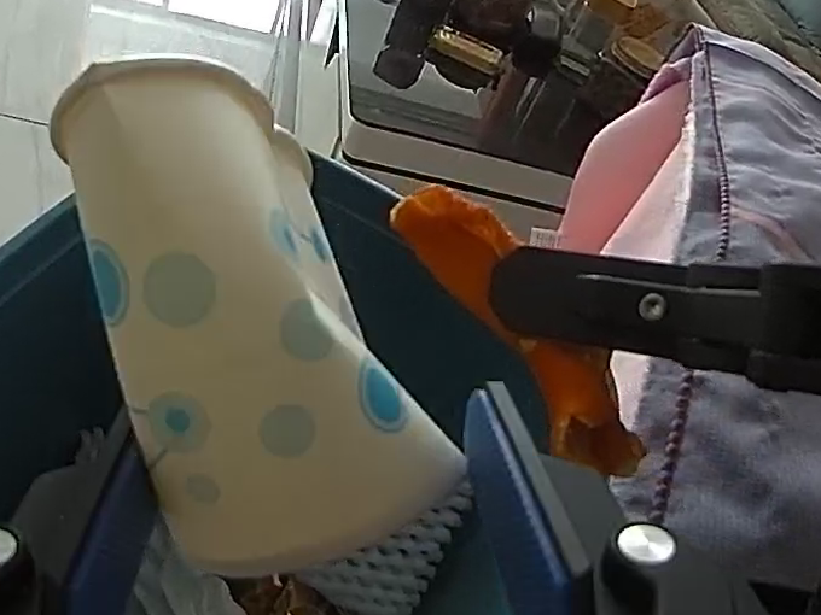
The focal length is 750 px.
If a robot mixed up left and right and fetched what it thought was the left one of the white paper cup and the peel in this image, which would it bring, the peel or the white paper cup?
the peel

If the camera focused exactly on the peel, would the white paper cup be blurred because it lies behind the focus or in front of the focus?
in front of the focus

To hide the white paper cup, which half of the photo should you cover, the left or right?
left

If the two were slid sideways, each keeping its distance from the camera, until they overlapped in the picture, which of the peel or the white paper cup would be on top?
the white paper cup

